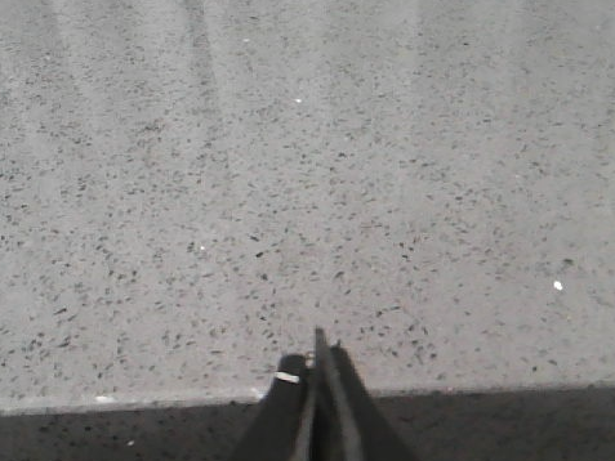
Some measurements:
Is the desk @ <310, 165> less than 10 centimetres from the camera? -> No.
in the picture how much farther away the spot at pixel <126, 193> is than the spot at pixel <382, 385>
Answer in cm. Just the number. -> 7.3
Which of the spot at pixel <101, 26> and the spot at pixel <366, 366> is at the front, depth-wise? -> spot at pixel <366, 366>
between the spot at pixel <248, 444> and the spot at pixel <12, 76> which is further from camera -> spot at pixel <12, 76>
Estimate the distance that separates the spot at pixel <126, 193> and the desk @ <310, 165>. Answer in cm. Just the number. -> 7.1
What's the straight distance from the spot at pixel <248, 444> over to the spot at pixel <366, 366> in cm? Just the number. -> 9.2
